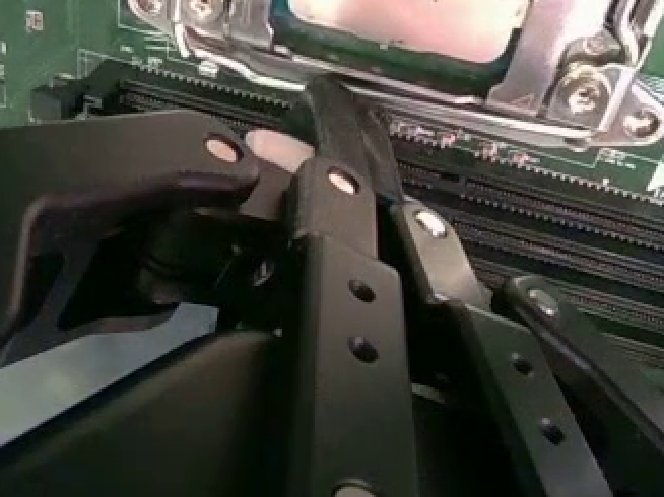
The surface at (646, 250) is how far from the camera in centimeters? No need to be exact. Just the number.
16

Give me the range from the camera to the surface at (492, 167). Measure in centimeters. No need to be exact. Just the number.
16

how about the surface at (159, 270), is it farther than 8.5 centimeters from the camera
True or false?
true

